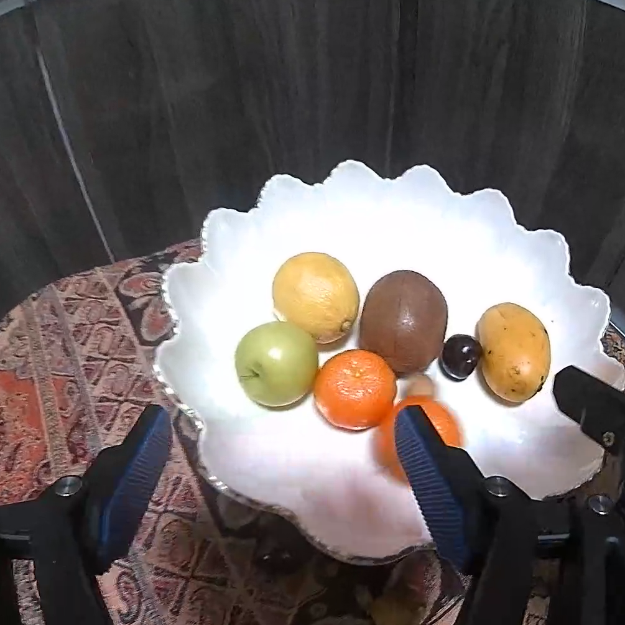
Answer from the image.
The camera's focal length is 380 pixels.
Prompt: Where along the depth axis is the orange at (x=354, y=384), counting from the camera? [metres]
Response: 0.20m.

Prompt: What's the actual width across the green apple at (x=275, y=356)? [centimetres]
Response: 5cm.

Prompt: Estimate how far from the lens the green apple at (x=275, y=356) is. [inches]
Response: 8in.

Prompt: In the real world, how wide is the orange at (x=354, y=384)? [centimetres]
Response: 5cm.

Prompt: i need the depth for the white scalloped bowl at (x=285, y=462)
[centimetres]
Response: 19cm.

